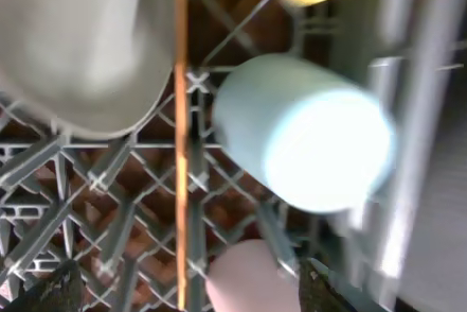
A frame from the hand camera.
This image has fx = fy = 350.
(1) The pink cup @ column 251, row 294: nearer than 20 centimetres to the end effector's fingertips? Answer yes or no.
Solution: Yes
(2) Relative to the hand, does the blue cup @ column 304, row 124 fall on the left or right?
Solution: Right
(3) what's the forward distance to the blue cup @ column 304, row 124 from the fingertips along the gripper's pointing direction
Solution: 60 millimetres
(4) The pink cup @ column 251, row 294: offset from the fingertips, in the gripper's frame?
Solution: 39 millimetres right, 110 millimetres down and 94 millimetres forward
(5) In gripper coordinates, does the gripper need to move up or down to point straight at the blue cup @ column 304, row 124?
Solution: Up
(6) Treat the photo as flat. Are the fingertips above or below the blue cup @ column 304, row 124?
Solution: Below
